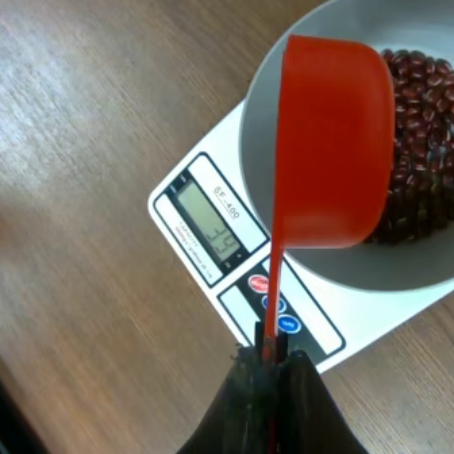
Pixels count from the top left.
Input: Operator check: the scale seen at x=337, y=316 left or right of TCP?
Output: right
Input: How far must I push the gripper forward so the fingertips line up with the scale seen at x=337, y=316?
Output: approx. 128 millimeters
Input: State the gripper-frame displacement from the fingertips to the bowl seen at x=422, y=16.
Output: right: 56 millimeters / up: 69 millimeters / forward: 122 millimeters
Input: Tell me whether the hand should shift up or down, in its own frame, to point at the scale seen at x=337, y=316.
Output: down
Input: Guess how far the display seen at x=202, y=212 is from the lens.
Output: approx. 272 millimeters
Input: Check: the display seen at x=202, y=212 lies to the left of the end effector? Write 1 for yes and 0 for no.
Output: 1
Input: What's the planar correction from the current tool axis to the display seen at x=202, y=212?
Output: left: 50 millimeters / down: 43 millimeters
